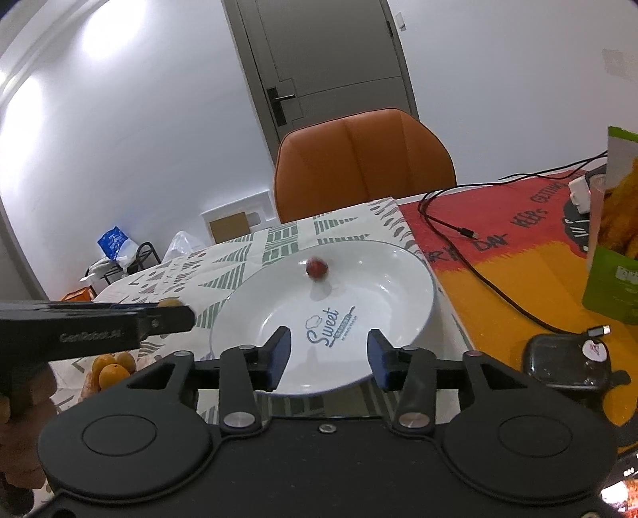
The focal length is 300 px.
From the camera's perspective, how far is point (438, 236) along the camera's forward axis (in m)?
0.384

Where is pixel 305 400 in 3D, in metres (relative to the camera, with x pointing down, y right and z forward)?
(0.107, -0.017, 0.217)

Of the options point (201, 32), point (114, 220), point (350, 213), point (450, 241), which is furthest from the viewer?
point (114, 220)

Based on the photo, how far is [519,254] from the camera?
0.985 feet

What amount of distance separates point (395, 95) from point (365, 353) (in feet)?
5.457

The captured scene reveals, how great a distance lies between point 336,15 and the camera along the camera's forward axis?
1243mm

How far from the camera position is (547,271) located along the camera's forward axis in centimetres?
26.1

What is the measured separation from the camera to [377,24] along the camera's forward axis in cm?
127.2

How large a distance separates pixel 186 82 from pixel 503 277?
184.9cm

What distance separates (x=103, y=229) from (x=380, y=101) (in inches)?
82.38

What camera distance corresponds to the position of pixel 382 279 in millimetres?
295

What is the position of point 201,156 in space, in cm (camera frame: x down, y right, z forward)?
(-64.4, -75.7, 159.9)

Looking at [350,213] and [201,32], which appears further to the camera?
[201,32]

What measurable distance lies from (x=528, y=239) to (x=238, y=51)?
1.714 meters

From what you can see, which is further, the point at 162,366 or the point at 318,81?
the point at 318,81

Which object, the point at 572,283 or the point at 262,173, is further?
the point at 262,173

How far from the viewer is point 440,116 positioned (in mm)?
1269

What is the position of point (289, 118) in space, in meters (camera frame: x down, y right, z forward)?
(-0.819, -0.215, 1.531)

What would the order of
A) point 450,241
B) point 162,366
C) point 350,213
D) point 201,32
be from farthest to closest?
point 201,32, point 350,213, point 450,241, point 162,366

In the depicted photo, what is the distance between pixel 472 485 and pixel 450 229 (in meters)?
0.392

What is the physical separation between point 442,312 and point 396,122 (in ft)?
2.195

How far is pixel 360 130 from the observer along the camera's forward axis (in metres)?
0.763

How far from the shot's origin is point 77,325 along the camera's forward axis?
0.096m
